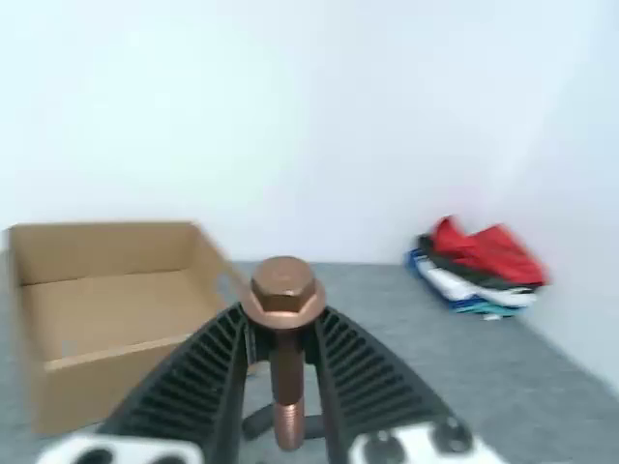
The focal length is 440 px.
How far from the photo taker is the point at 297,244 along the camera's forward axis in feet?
2.15

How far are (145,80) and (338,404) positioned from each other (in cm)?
44.1

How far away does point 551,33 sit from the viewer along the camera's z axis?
66.9cm

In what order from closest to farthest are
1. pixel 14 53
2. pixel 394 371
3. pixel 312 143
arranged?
pixel 394 371
pixel 14 53
pixel 312 143

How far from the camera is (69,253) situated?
437mm

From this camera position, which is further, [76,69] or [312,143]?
[312,143]

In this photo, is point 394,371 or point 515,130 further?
point 515,130

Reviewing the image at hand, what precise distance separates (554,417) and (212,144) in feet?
1.71

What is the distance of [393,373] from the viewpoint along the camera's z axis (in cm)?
9.3

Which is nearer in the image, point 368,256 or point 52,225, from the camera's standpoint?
point 52,225

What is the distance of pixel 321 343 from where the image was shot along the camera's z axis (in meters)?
0.10

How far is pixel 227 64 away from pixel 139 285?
0.859 feet

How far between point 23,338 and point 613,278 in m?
0.72

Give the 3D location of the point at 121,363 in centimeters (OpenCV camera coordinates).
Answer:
(-13.3, 9.4, 31.1)

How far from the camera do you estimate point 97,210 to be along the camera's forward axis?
0.49 meters

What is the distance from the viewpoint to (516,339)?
67.3cm

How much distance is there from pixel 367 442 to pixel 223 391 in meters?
0.03

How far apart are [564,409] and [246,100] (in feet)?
1.77

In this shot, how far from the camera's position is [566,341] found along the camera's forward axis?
68.8 cm

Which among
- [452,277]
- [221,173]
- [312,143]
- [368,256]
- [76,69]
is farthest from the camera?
[368,256]

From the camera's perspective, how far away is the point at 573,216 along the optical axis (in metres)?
0.69

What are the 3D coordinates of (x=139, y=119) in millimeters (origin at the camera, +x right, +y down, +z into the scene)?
(-179, -119, 464)

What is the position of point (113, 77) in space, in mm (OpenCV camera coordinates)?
(-192, -152, 432)
